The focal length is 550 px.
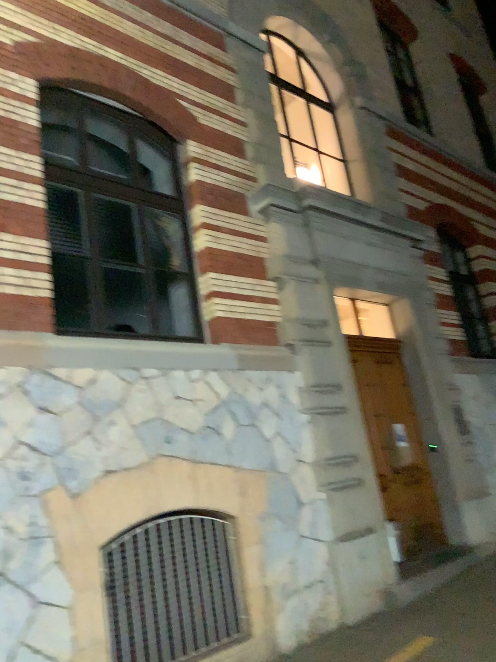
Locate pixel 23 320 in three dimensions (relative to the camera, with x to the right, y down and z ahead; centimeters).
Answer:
(-168, -2, 416)

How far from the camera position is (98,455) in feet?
13.5

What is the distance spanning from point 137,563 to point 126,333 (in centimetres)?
184

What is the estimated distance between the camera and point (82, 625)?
11.9 feet

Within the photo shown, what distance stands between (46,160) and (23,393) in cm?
202

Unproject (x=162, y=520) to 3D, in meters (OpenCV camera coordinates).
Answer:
(-0.67, 1.56, 4.41)

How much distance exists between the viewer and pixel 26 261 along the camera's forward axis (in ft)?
14.2

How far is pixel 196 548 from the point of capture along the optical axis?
453 centimetres

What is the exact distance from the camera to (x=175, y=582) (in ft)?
14.1

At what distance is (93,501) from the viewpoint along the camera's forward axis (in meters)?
3.98

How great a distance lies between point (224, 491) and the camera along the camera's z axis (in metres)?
4.80

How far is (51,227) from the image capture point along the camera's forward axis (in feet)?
14.9

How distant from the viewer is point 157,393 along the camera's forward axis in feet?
15.3

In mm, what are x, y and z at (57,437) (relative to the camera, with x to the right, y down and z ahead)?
(-1360, 809, 3949)
